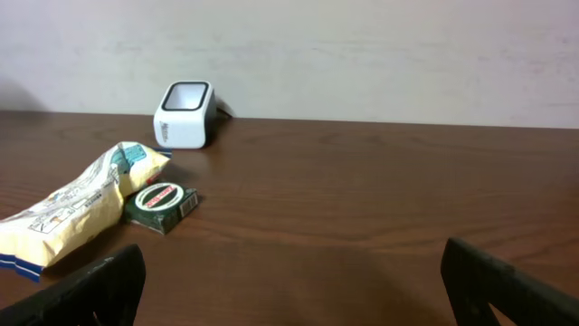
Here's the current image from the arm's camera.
1. Would pushing the white barcode scanner toward the gripper mean moving it rightward in the camera's view?
Yes
2. Would you agree or disagree that, from the camera's view, the white barcode scanner is not on the gripper's right?
Agree
